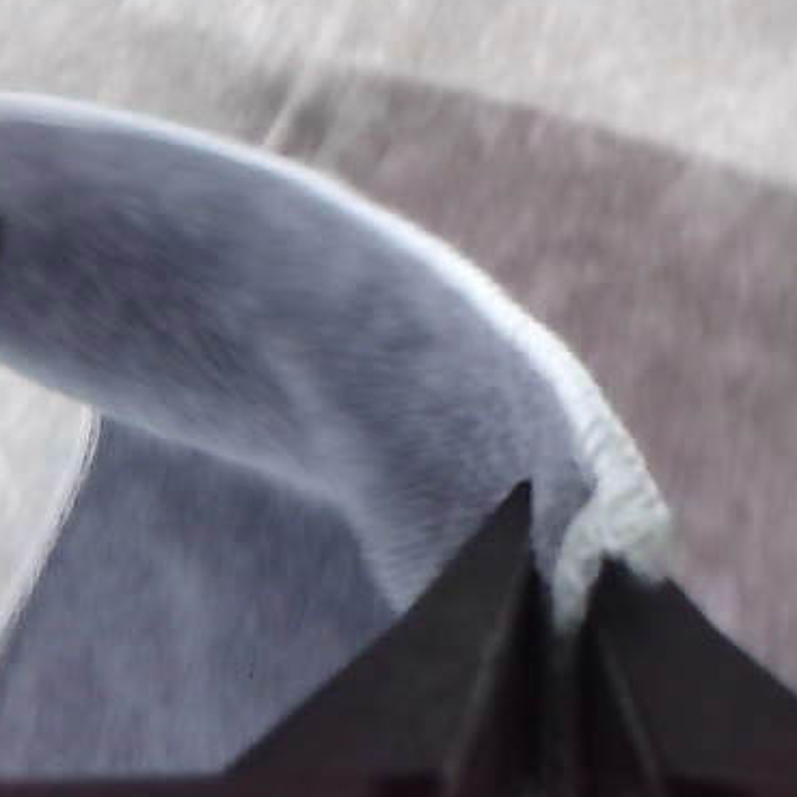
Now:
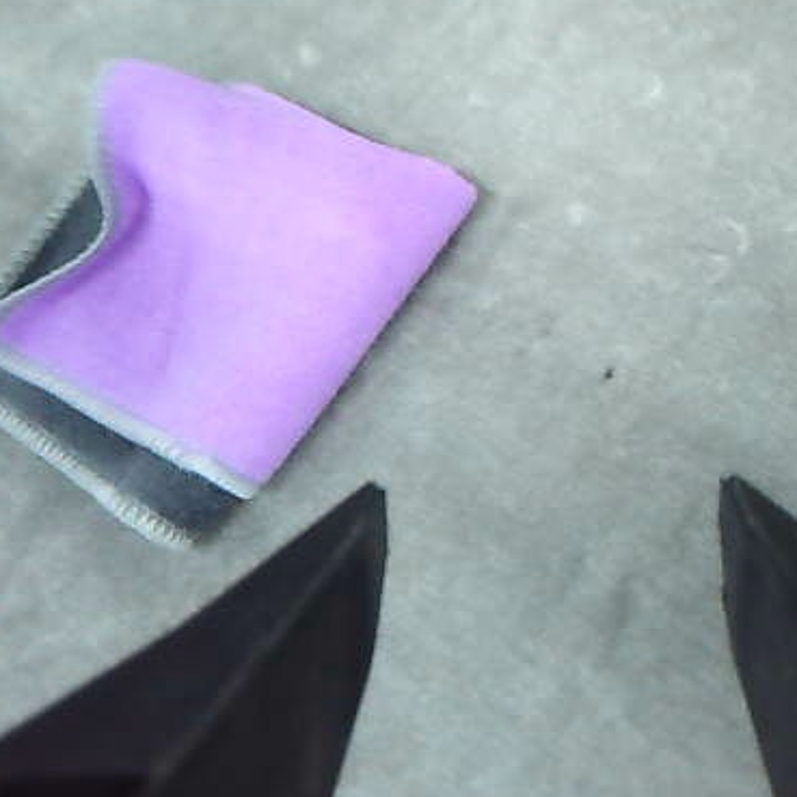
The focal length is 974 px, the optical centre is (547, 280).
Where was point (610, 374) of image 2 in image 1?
out of view
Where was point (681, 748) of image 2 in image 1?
out of view
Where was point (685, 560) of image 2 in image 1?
out of view
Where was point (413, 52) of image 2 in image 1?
hidden
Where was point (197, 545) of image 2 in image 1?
out of view
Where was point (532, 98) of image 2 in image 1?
hidden
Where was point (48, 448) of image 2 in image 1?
out of view
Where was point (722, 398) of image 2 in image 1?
out of view
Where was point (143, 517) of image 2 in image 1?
out of view
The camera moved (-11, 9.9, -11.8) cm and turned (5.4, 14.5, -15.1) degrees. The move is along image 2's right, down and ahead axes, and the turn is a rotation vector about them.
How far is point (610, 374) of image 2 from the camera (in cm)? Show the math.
Same point in image 1: out of view, so can't triangulate
Depth by eye: about 28.6 cm
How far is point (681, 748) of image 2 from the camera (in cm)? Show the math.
Same point in image 1: out of view, so can't triangulate
Depth by eye: about 23.8 cm
